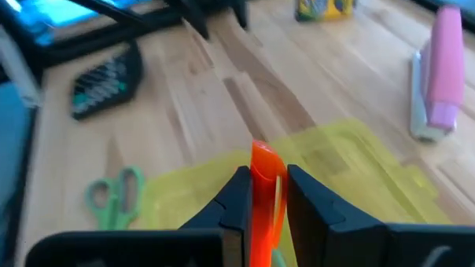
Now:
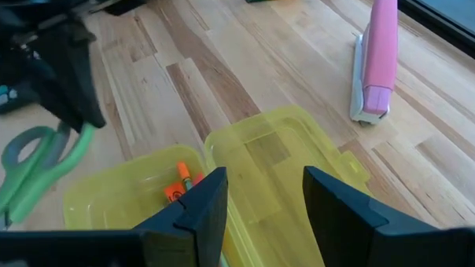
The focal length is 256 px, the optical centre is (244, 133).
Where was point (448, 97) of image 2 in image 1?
out of view
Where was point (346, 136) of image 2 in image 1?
[407, 151]
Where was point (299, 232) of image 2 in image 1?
hidden
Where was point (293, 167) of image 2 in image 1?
[351, 179]
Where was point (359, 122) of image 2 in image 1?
[421, 139]
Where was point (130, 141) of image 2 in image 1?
[191, 147]
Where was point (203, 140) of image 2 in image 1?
hidden
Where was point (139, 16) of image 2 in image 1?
[196, 33]
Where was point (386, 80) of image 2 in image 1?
[453, 96]
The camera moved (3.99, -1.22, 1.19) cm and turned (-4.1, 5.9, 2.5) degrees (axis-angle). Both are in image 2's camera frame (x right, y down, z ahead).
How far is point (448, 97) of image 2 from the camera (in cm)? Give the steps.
Same point in image 1: out of view, so can't triangulate
Depth ≈ 34.4 cm
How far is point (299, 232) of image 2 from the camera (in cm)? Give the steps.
Same point in image 1: hidden, so can't triangulate
Depth ≈ 26.5 cm
